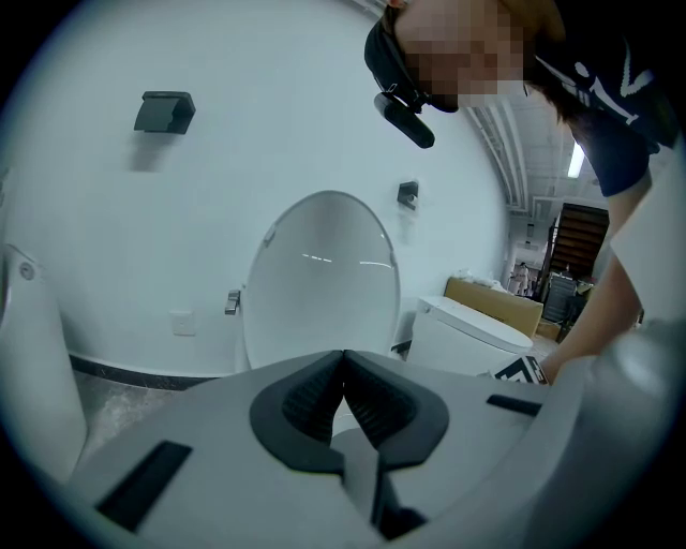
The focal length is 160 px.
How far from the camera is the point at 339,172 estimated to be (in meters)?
0.637

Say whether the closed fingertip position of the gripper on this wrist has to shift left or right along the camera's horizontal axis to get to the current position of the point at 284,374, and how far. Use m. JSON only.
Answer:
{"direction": "left", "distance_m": 0.038}

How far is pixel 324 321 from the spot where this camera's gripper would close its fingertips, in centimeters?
23.1

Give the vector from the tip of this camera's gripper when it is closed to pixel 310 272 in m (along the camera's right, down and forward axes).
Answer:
(-0.071, -0.054, 0.204)

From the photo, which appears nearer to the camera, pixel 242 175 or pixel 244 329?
pixel 244 329

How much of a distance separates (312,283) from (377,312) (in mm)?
184

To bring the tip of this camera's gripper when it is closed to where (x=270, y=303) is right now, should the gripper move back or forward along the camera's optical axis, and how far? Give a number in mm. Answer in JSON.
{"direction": "forward", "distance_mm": 167}

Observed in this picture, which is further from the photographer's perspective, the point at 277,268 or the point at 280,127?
the point at 280,127

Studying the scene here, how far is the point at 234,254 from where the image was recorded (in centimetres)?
50.5

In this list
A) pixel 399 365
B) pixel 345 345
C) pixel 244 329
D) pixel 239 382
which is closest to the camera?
pixel 239 382

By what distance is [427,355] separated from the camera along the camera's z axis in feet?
3.000

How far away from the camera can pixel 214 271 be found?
481 millimetres

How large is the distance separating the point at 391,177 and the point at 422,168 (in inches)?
13.34

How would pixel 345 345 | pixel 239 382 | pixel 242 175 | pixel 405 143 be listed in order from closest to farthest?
1. pixel 239 382
2. pixel 345 345
3. pixel 242 175
4. pixel 405 143

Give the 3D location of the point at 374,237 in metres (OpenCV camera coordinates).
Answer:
(0.080, -0.088, 0.392)

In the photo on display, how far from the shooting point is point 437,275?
4.076ft

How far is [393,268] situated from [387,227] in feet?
1.653

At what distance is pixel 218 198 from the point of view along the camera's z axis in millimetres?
438

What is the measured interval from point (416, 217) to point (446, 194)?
47.1cm

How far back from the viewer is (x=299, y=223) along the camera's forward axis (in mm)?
302

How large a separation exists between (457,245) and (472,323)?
0.908 m

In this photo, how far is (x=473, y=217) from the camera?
1.439 meters

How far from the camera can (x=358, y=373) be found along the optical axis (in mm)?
88

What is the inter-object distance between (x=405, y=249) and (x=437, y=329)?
535mm

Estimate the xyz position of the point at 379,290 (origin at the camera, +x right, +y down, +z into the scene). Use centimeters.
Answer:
(9.4, 4.3, 39.6)

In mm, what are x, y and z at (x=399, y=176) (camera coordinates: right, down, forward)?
(325, -553, 817)

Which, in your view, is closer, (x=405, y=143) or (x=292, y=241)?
(x=292, y=241)
